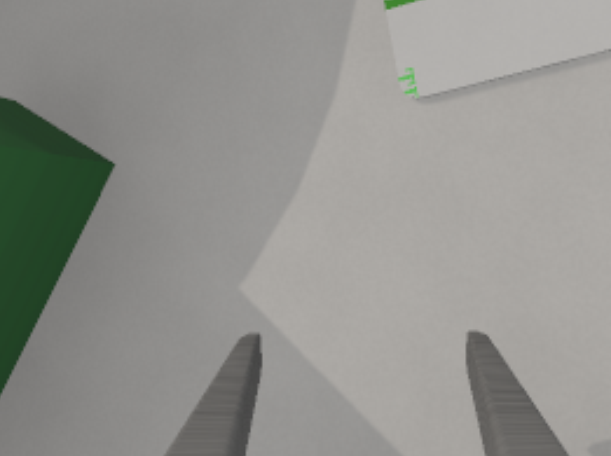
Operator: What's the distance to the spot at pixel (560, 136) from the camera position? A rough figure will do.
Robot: 112 mm
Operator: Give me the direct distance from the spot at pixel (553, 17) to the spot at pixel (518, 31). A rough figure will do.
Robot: 6 mm
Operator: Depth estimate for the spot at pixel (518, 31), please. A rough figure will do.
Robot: 114 mm
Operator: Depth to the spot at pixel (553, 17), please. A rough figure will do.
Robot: 112 mm
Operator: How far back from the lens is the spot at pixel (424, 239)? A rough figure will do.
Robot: 121 mm
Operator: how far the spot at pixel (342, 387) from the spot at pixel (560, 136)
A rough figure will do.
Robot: 52 mm
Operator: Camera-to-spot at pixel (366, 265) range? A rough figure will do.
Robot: 125 mm
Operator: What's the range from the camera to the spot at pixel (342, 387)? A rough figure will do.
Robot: 126 mm
